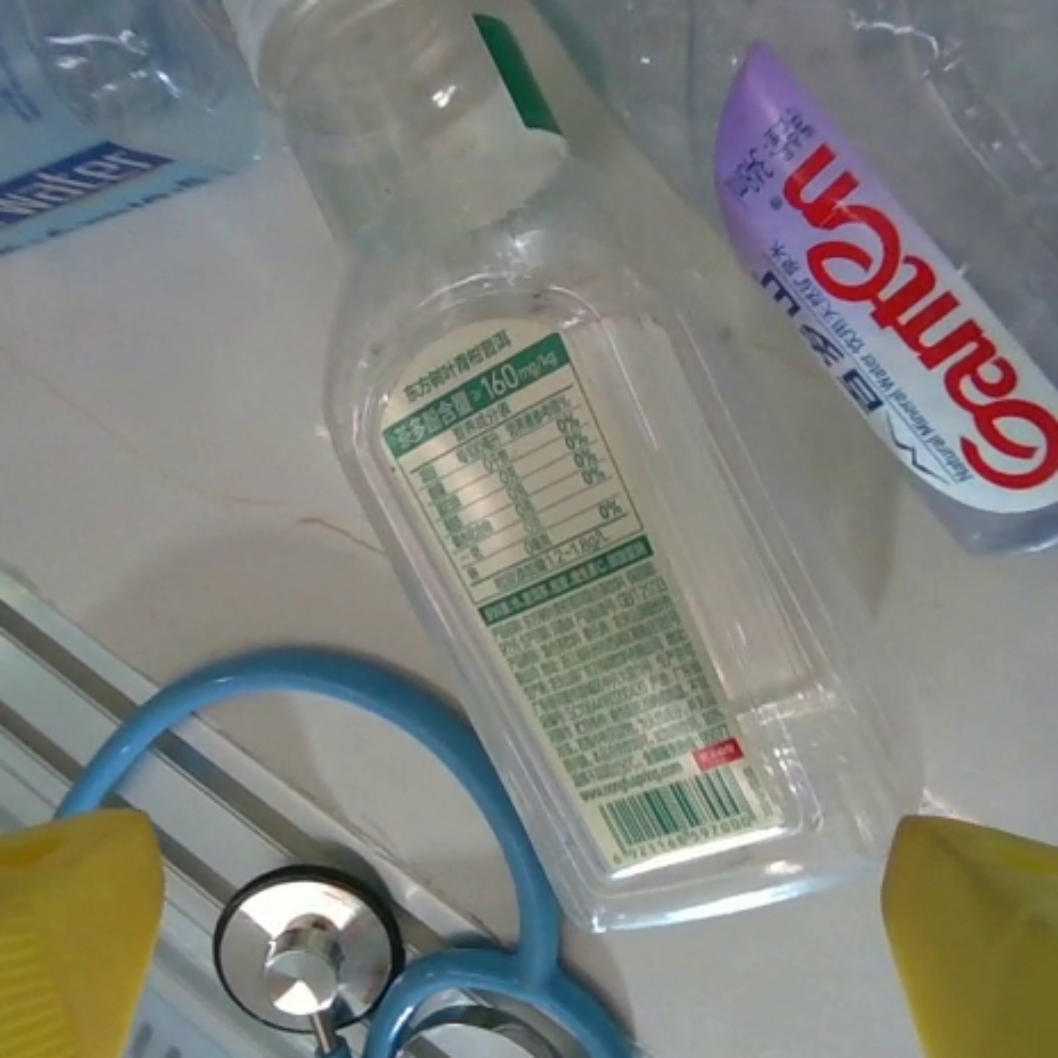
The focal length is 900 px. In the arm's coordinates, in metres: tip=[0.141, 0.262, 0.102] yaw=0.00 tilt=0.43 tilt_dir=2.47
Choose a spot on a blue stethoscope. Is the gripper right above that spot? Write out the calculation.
Blue stethoscope: pixel (448, 742)
Where the gripper would land: (600, 737)
Error right in the picture ~ -0.048 m
Error up in the picture ~ -0.032 m
Picture right, in the arm's axes = (cos(yaw), sin(yaw)) = (cos(0.00), sin(0.00)) = (1.000, 0.000)
Picture up, in the arm's axes = (-sin(yaw), cos(yaw)) = (0.000, 1.000)
Move = error right * picture right + error up * picture up = -0.048 * (1.000, 0.000) + (-0.032) * (0.000, 1.000) = (-0.048, -0.032) m
Goal = tip + move = (0.141, 0.262) + (-0.048, -0.032) = (0.093, 0.230) m
Distance to move = sqrt((-0.048)**2 + (-0.032)**2) = 0.058 m
Lined up (within 0.02 m)? 0.058 >= 0.02, so no
